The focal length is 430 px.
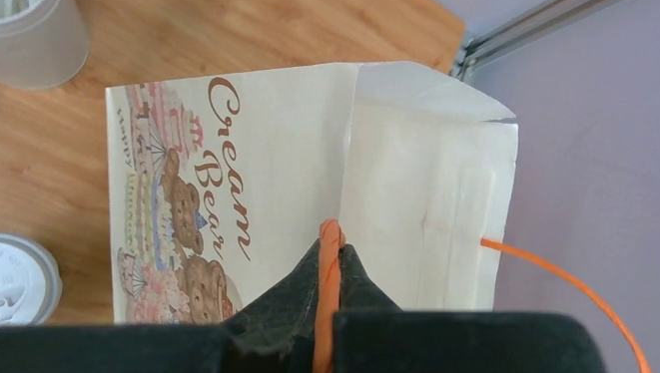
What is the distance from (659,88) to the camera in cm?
37.2

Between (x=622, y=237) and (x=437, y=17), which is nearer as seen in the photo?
(x=622, y=237)

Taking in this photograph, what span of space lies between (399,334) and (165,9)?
53.9cm

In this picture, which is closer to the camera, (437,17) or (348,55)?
(348,55)

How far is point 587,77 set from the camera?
17.97 inches

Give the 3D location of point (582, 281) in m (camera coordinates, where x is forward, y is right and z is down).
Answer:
(0.357, 0.219, 0.083)

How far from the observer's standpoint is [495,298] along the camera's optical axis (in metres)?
0.435

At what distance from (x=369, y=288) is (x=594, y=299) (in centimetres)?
31.1

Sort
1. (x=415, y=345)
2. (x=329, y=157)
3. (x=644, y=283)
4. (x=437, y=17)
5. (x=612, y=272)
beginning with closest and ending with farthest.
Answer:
(x=415, y=345) < (x=329, y=157) < (x=644, y=283) < (x=612, y=272) < (x=437, y=17)

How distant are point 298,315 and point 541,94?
1.708 feet

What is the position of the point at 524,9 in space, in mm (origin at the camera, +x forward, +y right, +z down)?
(579, 268, -244)

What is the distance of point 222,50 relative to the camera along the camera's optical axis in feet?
1.680

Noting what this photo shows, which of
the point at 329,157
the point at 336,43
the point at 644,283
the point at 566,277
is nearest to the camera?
the point at 329,157

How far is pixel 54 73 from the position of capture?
0.421 meters

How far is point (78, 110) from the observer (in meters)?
0.454

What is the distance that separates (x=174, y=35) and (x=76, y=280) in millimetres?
283

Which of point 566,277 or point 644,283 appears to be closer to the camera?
point 644,283

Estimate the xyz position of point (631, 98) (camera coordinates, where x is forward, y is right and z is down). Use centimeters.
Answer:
(39.4, 28.8, -8.5)

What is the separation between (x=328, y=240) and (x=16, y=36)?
32.9 centimetres

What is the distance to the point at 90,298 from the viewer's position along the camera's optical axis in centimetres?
44.4

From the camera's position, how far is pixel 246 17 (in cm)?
52.6

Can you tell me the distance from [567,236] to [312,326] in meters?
0.385

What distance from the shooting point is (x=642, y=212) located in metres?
0.337
